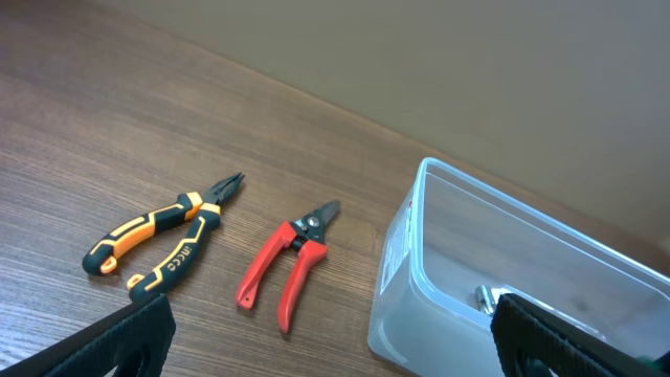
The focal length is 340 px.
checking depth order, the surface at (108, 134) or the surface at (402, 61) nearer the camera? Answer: the surface at (108, 134)
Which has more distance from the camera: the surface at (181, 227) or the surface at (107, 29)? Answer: the surface at (107, 29)
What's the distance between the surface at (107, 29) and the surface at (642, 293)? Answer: approx. 75.9 centimetres
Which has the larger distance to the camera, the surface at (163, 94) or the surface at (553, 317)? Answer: the surface at (163, 94)
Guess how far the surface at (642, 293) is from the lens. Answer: approx. 34.9 centimetres
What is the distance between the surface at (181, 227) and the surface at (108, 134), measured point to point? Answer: approx. 14.0 centimetres
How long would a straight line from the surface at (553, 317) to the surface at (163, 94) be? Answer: approx. 46.8 centimetres
